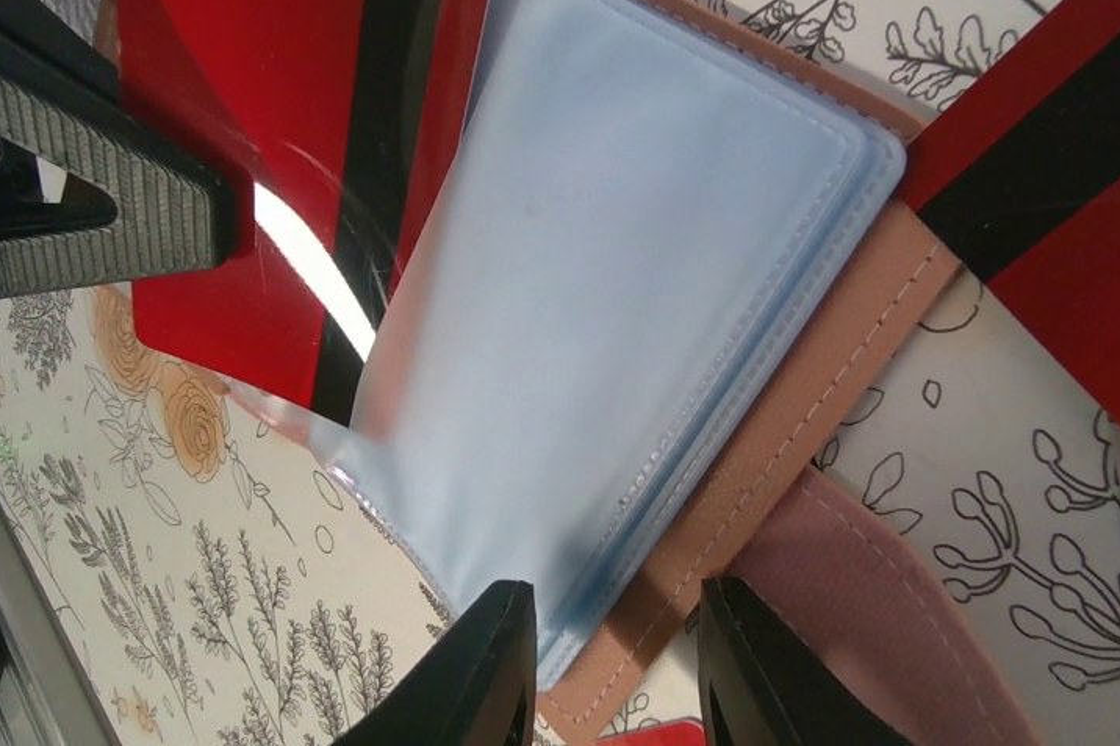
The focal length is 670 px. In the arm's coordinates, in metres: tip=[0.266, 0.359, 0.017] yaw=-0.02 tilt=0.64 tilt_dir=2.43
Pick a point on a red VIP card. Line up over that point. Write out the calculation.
Red VIP card: at (1086, 183)
Going straight down, the gripper lands at: (639, 606)
Offset right in the image ≈ 0.054 m
Offset up in the image ≈ 0.054 m
Image right, in the arm's axes = (cos(yaw), sin(yaw)) = (cos(-0.02), sin(-0.02)) = (1.000, -0.020)
Image up, in the arm's axes = (-sin(yaw), cos(yaw)) = (0.020, 1.000)
Move = offset right × image right + offset up × image up = 0.054 × (1.000, -0.020) + 0.054 × (0.020, 1.000) = (0.055, 0.053) m
New position = tip + move = (0.266, 0.359) + (0.055, 0.053) = (0.321, 0.412) m
Length of the move = √(0.055² + 0.053²) = 0.076 m
Lined up before moving (within 0.02 m)? 0.076 ≥ 0.02, so no
